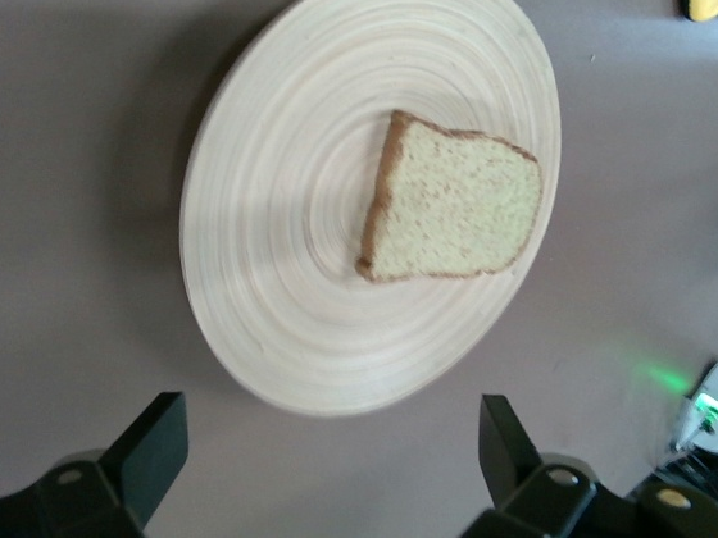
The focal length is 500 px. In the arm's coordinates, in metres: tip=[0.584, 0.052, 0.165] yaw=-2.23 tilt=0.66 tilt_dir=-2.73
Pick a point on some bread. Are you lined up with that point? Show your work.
Bread: at (458, 192)
Where the gripper would land if it went straight down: (204, 278)
Error right in the picture ≈ 0.188 m
Error up in the picture ≈ 0.012 m
Picture right, in the arm's axes = (cos(yaw), sin(yaw)) = (cos(-2.23), sin(-2.23)) = (-0.612, -0.790)
Picture up, in the arm's axes = (-sin(yaw), cos(yaw)) = (0.790, -0.612)
Move = error right * picture right + error up * picture up = 0.188 * (-0.612, -0.790) + 0.012 * (0.790, -0.612) = (-0.106, -0.156) m
Target = tip + move = (0.584, 0.052) + (-0.106, -0.156) = (0.478, -0.104) m
Distance to move = sqrt((-0.106)^2 + (-0.156)^2) = 0.189 m
Lined up (within 0.02 m)? 0.189 >= 0.02, so no
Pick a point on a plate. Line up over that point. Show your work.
Plate: at (418, 37)
Where the gripper would land if it went straight down: (204, 278)
Error right in the picture ≈ 0.153 m
Error up in the picture ≈ 0.118 m
Picture right, in the arm's axes = (cos(yaw), sin(yaw)) = (cos(-2.23), sin(-2.23)) = (-0.612, -0.790)
Picture up, in the arm's axes = (-sin(yaw), cos(yaw)) = (0.790, -0.612)
Move = error right * picture right + error up * picture up = 0.153 * (-0.612, -0.790) + 0.118 * (0.790, -0.612) = (0.000, -0.193) m
Target = tip + move = (0.584, 0.052) + (0.000, -0.193) = (0.584, -0.141) m
Distance to move = sqrt(0.000^2 + (-0.193)^2) = 0.193 m
Lined up before moving (within 0.02 m)? 0.193 >= 0.02, so no
